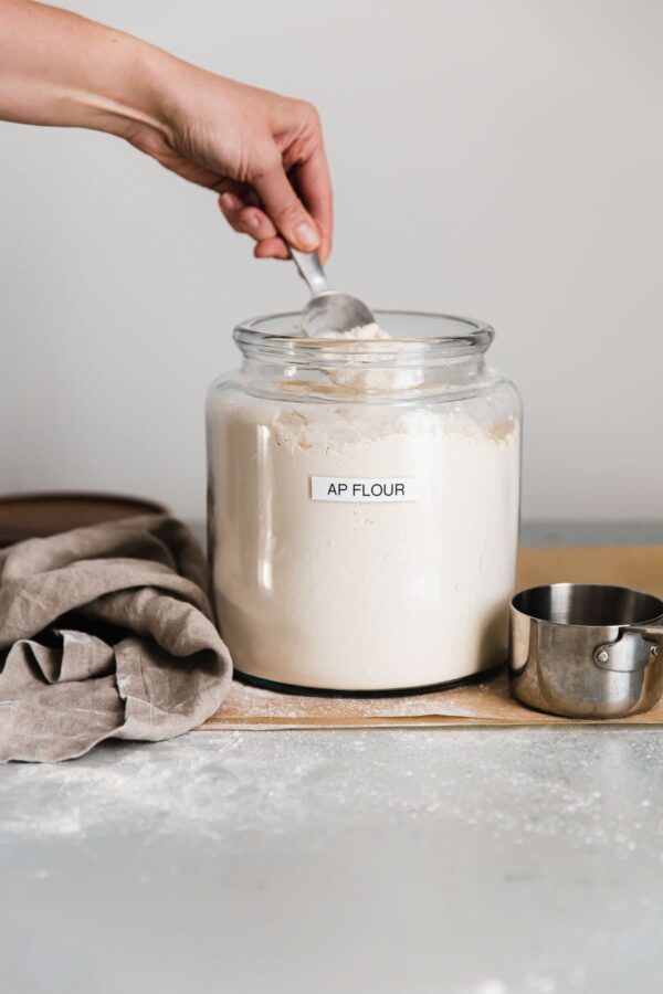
[INFO] estimated depth of the jar rim: 103 cm
[INFO] nearer the camera, the metal spoon or the point at (132, 258): the metal spoon
[INFO] the glass jar located at (362, 504) depth estimate: 102 cm
[INFO] the jar neck observed depth: 103 cm
[INFO] the jar neck located at (365, 377) → the jar rim located at (417, 345) length: 3 cm
